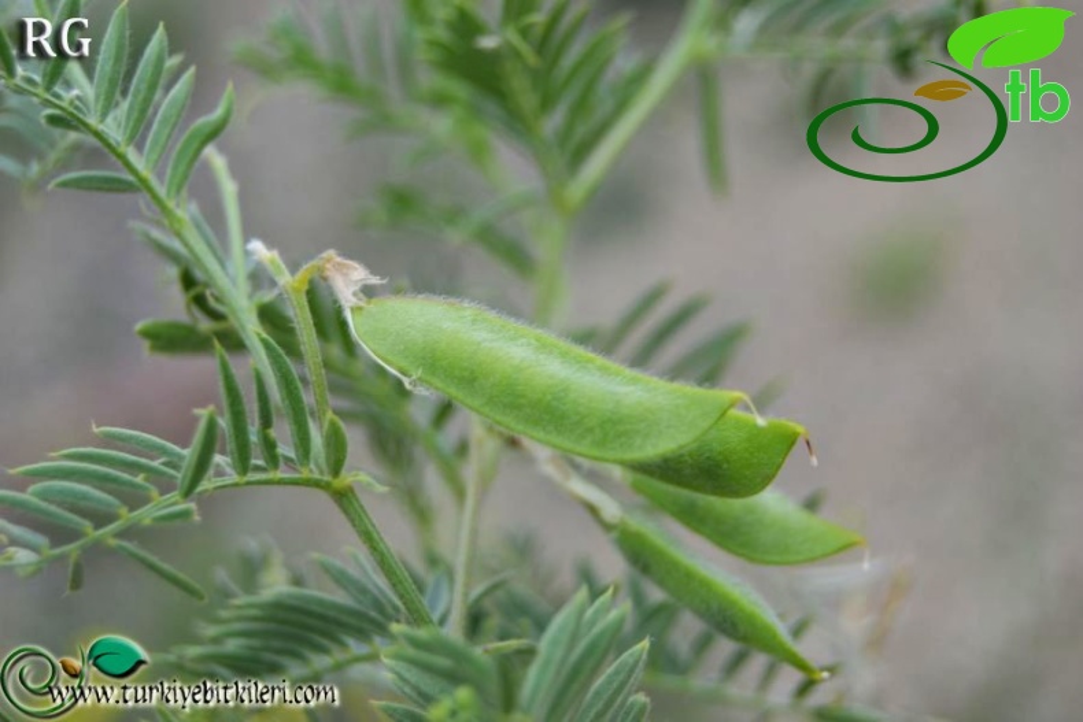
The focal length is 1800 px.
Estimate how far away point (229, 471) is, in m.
0.11
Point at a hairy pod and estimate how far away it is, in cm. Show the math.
Pixel: (572, 395)
Edge pixels: (350, 317), (777, 469)
Apparent size = √((777 − 350)² + (469 − 317)²) = 453 px
Physical size ≈ 2.9 cm
Depth = focal length × physical size ÷ apparent size = 1800 × 2.9 ÷ 453 = 11.5 cm
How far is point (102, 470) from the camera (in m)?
0.11
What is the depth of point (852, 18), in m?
0.17
